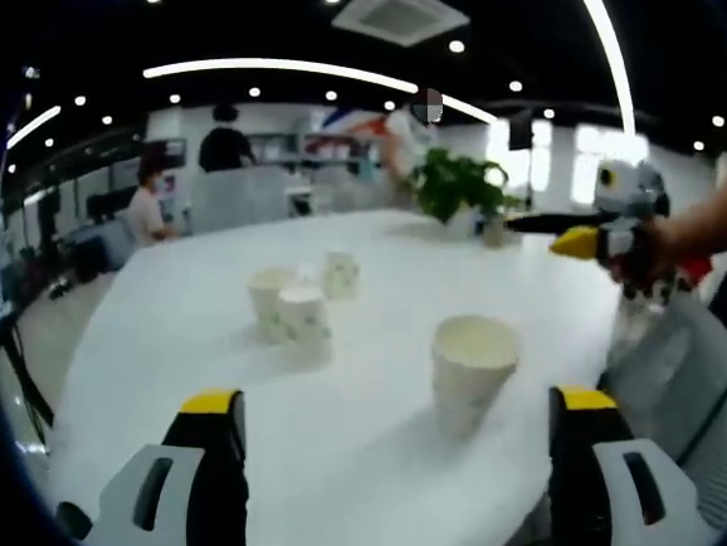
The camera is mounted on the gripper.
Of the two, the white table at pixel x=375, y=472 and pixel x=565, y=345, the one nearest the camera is the white table at pixel x=375, y=472.
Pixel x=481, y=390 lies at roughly 16.3cm from the camera.
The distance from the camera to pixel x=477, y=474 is 15.6cm.
